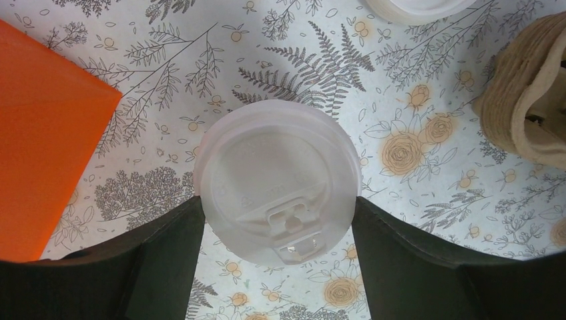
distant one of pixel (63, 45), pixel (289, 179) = pixel (63, 45)
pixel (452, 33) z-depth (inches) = 9.8
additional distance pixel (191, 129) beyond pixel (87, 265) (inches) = 8.2
